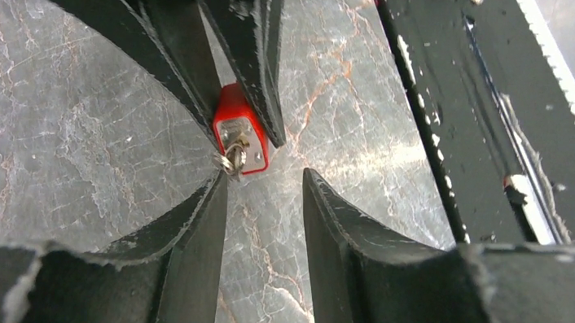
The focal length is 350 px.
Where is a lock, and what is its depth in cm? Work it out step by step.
Pixel: (238, 128)
Endpoints: (215, 131), (262, 128)
Apparent size = √((262 − 215)² + (131 − 128)²) = 47 px
Real size ≈ 2.0 cm
Depth = focal length × real size ÷ apparent size = 350 × 2.0 ÷ 47 = 14.9 cm
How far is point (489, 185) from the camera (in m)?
0.258
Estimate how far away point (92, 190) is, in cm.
26.3
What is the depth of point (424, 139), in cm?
27.1
